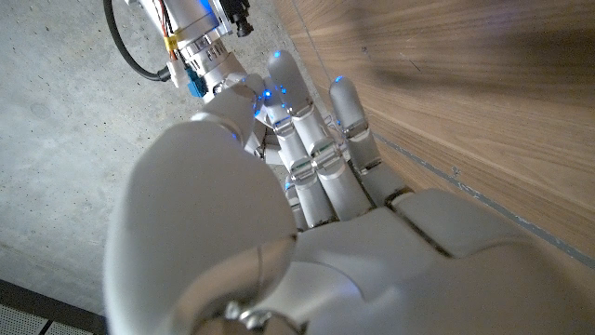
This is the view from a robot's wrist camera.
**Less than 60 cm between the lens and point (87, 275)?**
no

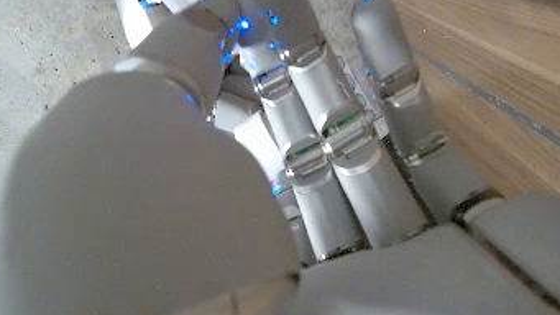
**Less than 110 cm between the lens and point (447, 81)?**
yes

